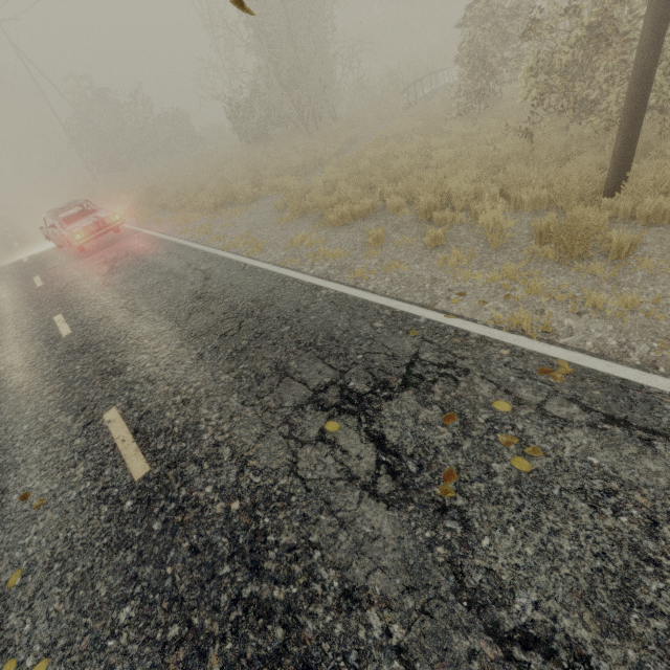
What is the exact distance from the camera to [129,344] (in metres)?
5.79

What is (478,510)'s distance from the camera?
2.46 meters

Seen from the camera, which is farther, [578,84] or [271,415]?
[578,84]

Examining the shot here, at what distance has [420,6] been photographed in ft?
112

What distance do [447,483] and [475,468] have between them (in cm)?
27

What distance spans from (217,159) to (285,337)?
19547 millimetres

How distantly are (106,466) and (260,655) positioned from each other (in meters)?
2.72

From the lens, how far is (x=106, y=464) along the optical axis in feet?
12.5

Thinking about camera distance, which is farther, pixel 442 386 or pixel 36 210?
pixel 36 210

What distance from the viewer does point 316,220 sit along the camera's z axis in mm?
8656

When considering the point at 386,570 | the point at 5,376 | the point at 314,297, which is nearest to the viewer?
the point at 386,570

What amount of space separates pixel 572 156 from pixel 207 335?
8433 mm

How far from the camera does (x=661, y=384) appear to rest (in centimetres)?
288

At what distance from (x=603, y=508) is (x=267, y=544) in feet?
8.03

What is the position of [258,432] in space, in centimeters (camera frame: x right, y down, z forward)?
(-82, 104, 356)

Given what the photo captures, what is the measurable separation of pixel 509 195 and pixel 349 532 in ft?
23.3

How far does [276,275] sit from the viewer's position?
6484 millimetres

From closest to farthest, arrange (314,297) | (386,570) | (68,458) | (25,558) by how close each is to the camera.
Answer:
(386,570)
(25,558)
(68,458)
(314,297)

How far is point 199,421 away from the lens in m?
3.92

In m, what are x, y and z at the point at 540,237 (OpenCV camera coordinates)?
(3.11, -1.48, 5.06)

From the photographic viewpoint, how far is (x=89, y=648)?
2.47 metres

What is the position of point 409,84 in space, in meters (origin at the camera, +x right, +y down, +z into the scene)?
(3.95, -13.23, 17.67)

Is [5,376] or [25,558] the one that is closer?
[25,558]
